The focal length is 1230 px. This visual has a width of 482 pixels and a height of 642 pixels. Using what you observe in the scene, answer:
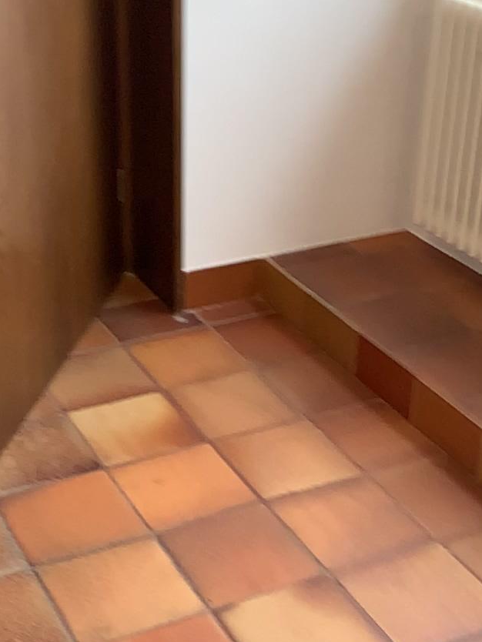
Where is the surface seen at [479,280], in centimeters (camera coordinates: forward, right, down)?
(315, 60, -10)

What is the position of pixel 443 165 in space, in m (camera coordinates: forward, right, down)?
(3.15, 0.52, -0.39)

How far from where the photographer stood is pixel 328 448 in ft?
8.91

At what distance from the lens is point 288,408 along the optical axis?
2.86m

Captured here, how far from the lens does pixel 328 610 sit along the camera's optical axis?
7.31ft

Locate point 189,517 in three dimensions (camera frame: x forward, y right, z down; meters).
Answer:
(2.46, -0.10, 0.40)

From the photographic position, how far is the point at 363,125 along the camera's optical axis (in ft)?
10.9

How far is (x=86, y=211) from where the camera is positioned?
3.10m

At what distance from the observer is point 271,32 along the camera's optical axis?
3.06 meters

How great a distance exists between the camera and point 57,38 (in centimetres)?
277

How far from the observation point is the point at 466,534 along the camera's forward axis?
2.45m

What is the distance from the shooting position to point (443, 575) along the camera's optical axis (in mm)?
2325
